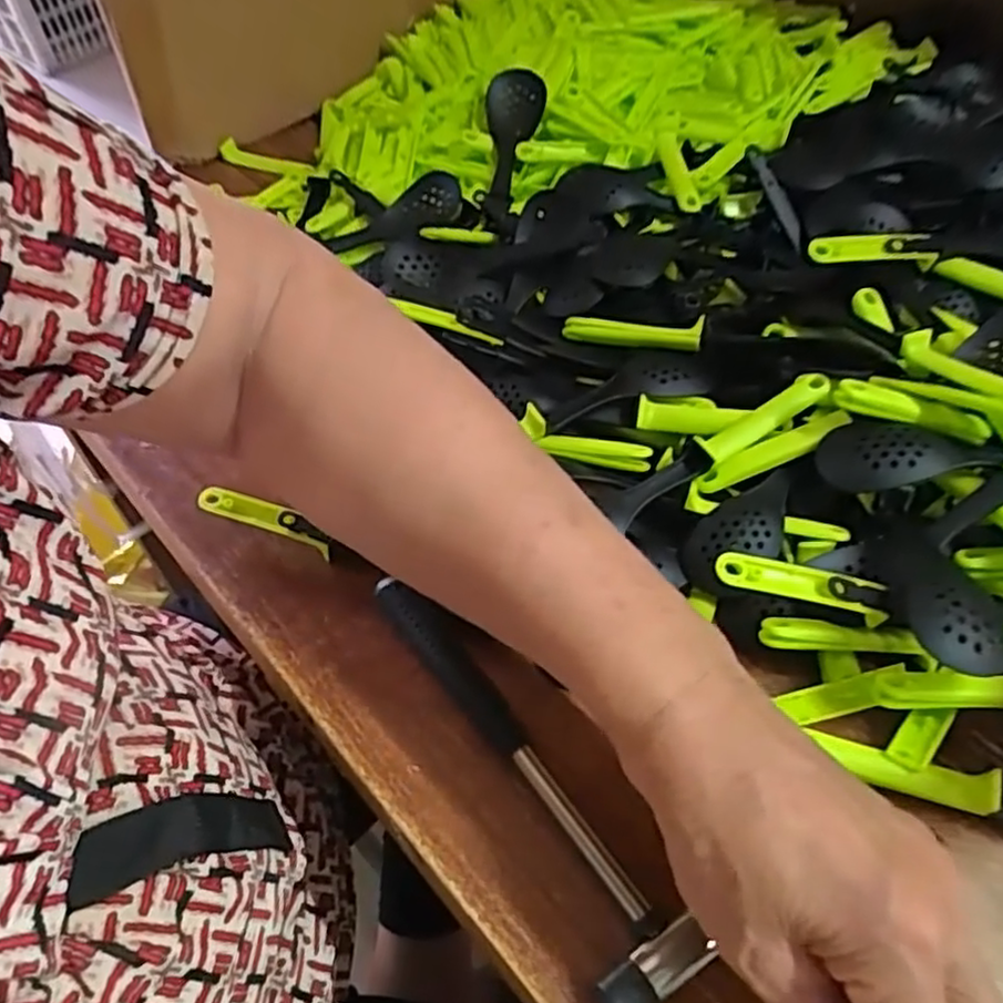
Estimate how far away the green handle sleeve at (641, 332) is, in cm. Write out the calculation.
Edges: (561, 334), (702, 334)
True size ≈ 7.7 cm
Size in the image = 702 − 561 = 141 px
Focal length ≈ 740 px
Distance from the camera = focal length × true size ÷ size in the image = 740 × 7.7 ÷ 141 = 40.4 cm
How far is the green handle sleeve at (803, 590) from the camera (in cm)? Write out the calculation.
Edges: (714, 568), (887, 615)
True size ≈ 7.4 cm
Size in the image = √((887 − 714)² + (615 − 568)²) = 179 px
Distance from the camera = focal length × true size ÷ size in the image = 740 × 7.4 ÷ 179 = 30.6 cm
